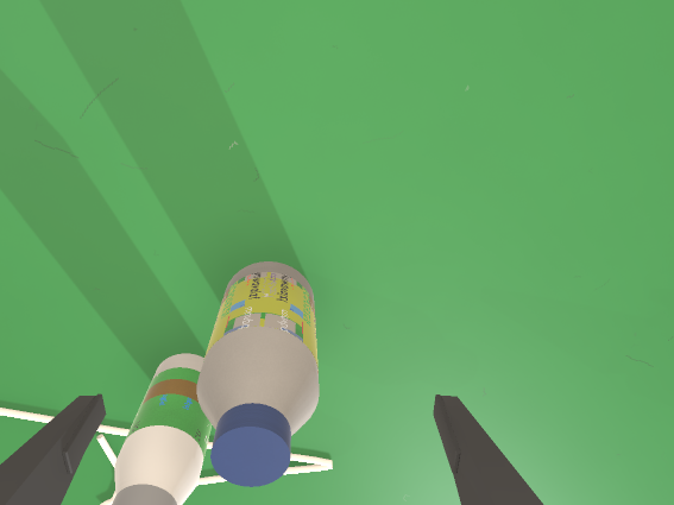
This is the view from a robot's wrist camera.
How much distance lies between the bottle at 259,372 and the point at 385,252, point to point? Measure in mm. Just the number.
120
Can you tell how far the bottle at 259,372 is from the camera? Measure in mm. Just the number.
199
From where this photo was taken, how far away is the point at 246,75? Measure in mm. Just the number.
248
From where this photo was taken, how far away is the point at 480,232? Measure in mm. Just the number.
290
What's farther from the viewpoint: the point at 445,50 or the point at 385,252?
point at 385,252
